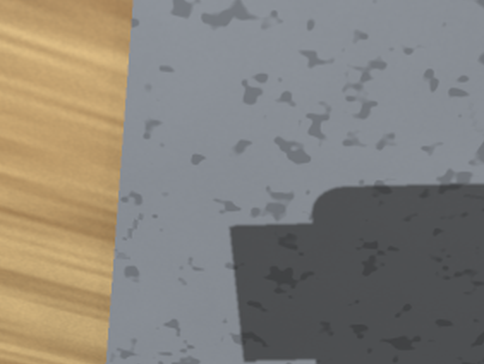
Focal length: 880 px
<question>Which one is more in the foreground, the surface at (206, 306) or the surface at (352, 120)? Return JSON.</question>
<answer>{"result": "surface at (352, 120)"}</answer>
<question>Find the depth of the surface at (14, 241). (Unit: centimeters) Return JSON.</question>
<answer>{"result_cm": 16.4}</answer>
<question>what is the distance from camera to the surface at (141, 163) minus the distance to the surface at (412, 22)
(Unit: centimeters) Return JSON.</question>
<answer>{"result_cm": 2.1}</answer>
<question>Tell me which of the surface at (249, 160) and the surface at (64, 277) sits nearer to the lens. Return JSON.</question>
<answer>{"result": "surface at (249, 160)"}</answer>
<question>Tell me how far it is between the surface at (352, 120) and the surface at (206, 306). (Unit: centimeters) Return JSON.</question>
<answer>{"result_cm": 5.1}</answer>
